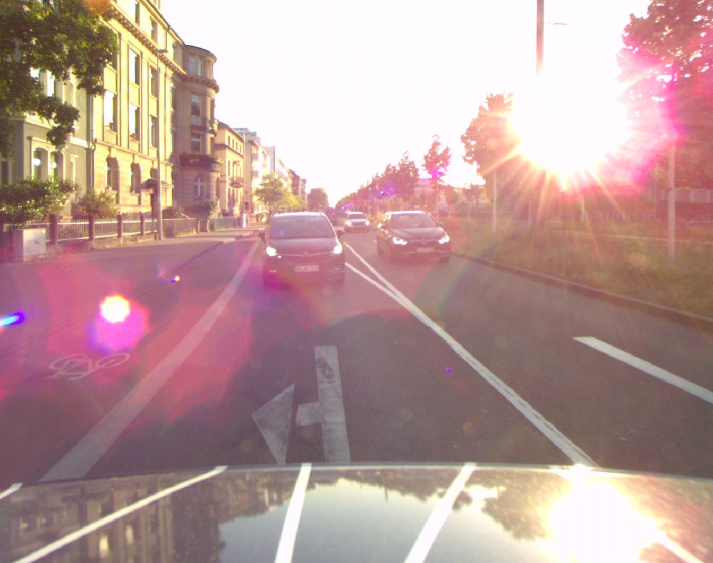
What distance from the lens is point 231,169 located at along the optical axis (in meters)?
61.5

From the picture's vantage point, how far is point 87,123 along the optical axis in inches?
923

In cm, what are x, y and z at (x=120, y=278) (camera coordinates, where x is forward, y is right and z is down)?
(1212, -622, -7)

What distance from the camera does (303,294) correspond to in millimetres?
10307

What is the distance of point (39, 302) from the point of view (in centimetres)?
870

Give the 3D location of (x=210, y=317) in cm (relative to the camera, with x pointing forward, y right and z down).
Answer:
(805, -251, 58)

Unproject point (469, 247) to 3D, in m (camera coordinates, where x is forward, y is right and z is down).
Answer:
(18.51, 4.08, -1.34)

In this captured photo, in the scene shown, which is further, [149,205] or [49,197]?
[149,205]

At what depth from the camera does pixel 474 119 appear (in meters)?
19.3

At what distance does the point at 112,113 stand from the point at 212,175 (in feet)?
51.2

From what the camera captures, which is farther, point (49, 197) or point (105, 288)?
point (49, 197)

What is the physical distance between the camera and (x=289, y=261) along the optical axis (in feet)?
32.4

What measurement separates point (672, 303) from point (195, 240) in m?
22.7

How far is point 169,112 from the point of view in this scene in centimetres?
3614

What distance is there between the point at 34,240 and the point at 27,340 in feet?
29.6

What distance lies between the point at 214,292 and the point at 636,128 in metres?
9.11

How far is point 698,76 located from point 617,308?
15.0 ft

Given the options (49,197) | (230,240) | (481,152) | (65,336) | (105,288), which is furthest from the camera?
(230,240)

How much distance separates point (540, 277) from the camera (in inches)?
449

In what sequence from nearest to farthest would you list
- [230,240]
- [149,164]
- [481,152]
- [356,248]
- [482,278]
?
1. [482,278]
2. [481,152]
3. [356,248]
4. [230,240]
5. [149,164]

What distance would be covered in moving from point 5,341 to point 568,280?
9929 millimetres

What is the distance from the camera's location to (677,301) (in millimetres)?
8202

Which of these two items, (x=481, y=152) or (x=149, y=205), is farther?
(x=149, y=205)
